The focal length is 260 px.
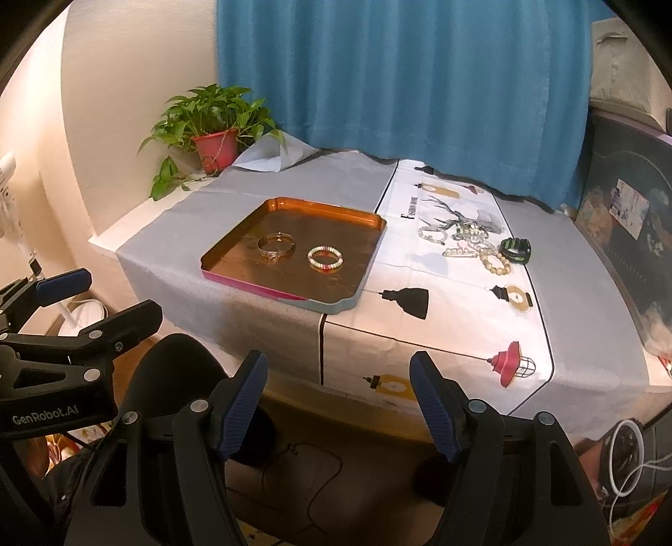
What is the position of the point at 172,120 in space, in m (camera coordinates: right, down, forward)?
(-0.479, -0.477, 0.530)

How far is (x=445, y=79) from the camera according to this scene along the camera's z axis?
518mm

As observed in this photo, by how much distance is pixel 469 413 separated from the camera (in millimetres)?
70

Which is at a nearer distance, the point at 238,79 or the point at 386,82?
the point at 386,82

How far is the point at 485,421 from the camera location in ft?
0.213

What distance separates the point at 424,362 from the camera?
0.102 m

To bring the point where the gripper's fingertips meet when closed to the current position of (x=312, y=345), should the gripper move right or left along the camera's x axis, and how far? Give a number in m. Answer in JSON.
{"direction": "left", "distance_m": 0.034}

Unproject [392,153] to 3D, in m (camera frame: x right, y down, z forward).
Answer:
(0.178, -0.418, 0.745)

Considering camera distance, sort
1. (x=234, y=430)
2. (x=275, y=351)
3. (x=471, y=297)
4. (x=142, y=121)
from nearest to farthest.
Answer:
1. (x=234, y=430)
2. (x=471, y=297)
3. (x=275, y=351)
4. (x=142, y=121)

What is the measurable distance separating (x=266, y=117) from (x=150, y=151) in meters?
0.381

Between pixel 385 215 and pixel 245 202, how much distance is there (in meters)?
0.319

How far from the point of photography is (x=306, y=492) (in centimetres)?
53.6

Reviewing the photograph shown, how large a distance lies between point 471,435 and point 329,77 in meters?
0.885

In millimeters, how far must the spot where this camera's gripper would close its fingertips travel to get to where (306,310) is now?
195

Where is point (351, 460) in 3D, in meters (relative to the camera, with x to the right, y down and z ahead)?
(0.041, 0.500, 0.611)

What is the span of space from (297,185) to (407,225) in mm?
309

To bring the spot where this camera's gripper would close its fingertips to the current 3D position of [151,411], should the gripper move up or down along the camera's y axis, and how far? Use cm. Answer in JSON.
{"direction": "down", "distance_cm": 10.2}

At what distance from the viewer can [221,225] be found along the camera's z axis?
0.478m

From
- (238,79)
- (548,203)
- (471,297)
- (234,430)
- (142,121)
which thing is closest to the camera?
(234,430)

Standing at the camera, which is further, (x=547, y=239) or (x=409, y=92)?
(x=409, y=92)

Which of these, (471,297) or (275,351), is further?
(275,351)

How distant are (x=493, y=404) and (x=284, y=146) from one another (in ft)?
2.661

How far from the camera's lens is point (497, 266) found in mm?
399

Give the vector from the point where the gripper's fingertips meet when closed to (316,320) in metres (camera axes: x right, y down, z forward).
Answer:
(-0.025, 0.008, 0.185)

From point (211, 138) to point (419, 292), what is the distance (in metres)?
0.702

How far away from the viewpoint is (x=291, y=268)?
0.382m

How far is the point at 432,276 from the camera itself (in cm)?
37.3
